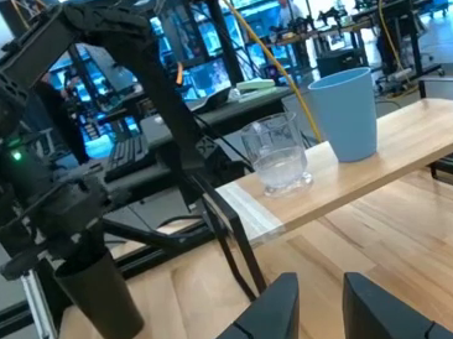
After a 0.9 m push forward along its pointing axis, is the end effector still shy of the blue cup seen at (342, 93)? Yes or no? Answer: no
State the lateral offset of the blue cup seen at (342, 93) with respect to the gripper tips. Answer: It comes to 0.053 m to the right.
